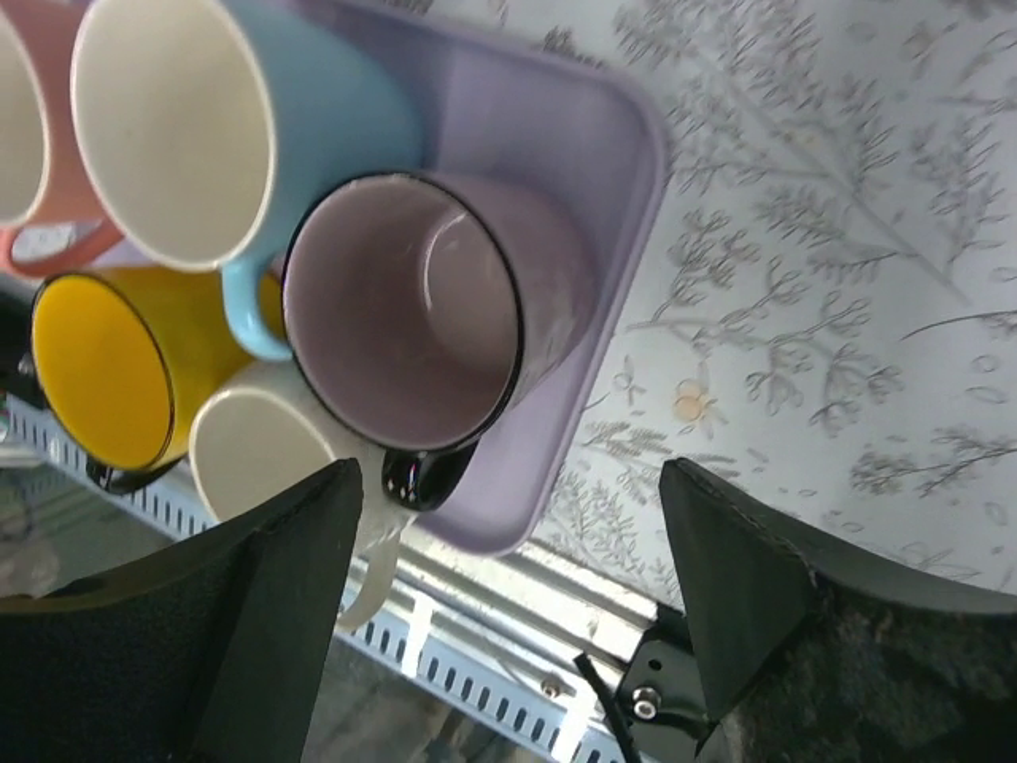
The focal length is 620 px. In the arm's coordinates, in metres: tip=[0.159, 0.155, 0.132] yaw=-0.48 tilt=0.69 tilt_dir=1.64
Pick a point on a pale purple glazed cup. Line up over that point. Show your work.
Pale purple glazed cup: at (439, 290)
Where the gripper would land: (632, 351)
Error right in the picture ≈ -0.085 m
Error up in the picture ≈ 0.022 m
Picture right, in the arm's axes = (cos(yaw), sin(yaw)) = (cos(-0.48), sin(-0.48)) = (0.887, -0.462)
Picture up, in the arm's axes = (-sin(yaw), cos(yaw)) = (0.462, 0.887)
Move = error right × picture right + error up × picture up = -0.085 × (0.887, -0.462) + 0.022 × (0.462, 0.887) = (-0.065, 0.059) m
New position = tip + move = (0.159, 0.155) + (-0.065, 0.059) = (0.094, 0.214) m
Distance to move = √((-0.065)² + 0.059²) = 0.088 m
Already lined up (within 0.02 m)? 0.088 ≥ 0.02, so no
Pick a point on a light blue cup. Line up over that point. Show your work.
Light blue cup: at (224, 115)
Where the gripper would land: (632, 351)
Error right in the picture ≈ -0.145 m
Error up in the picture ≈ 0.092 m
Picture right, in the arm's axes = (cos(yaw), sin(yaw)) = (cos(-0.48), sin(-0.48)) = (0.887, -0.462)
Picture up, in the arm's axes = (-sin(yaw), cos(yaw)) = (0.462, 0.887)
Move = error right × picture right + error up × picture up = -0.145 × (0.887, -0.462) + 0.092 × (0.462, 0.887) = (-0.086, 0.149) m
New position = tip + move = (0.159, 0.155) + (-0.086, 0.149) = (0.073, 0.304) m
Distance to move = √((-0.086)² + 0.149²) = 0.172 m
Already lined up (within 0.02 m)? 0.172 ≥ 0.02, so no
